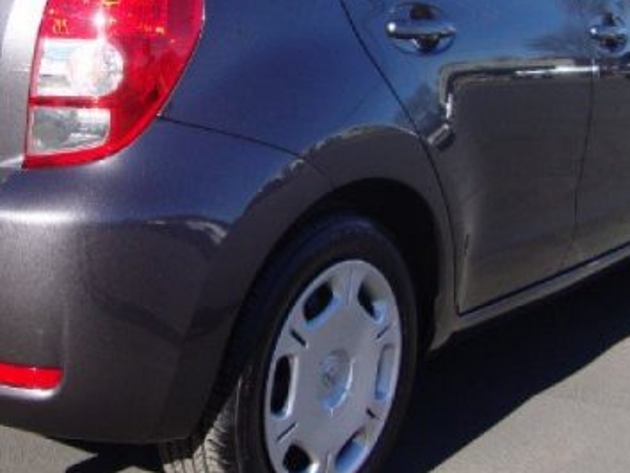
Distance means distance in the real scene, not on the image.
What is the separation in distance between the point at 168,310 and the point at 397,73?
898 mm

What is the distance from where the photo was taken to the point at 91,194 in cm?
223

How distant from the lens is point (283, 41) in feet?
8.34

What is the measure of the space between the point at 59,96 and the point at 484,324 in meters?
1.62

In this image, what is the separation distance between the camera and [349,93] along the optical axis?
268 cm

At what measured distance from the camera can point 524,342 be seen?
447cm

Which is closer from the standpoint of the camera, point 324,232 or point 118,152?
point 118,152

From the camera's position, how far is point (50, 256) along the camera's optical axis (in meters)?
2.21

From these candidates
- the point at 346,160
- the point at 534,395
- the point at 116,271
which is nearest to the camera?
the point at 116,271

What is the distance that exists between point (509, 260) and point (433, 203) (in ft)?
1.70

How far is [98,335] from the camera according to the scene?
2.28m

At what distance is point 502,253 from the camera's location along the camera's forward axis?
338cm

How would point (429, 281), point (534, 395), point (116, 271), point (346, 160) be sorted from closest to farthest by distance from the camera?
point (116, 271), point (346, 160), point (429, 281), point (534, 395)

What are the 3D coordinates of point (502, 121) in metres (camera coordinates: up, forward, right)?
(0.32, 3.26, 0.51)

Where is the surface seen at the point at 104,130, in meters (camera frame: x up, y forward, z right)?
(0.21, 2.26, -0.41)

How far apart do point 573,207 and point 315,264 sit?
1347mm

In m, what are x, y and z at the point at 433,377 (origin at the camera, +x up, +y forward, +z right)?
(-0.47, 4.05, 0.39)

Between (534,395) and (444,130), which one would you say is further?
(534,395)

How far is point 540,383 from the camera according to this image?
407 cm

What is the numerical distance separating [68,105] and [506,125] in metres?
1.43

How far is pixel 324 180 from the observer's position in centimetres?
260

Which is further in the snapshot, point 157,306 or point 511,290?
point 511,290

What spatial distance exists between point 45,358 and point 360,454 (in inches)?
40.4
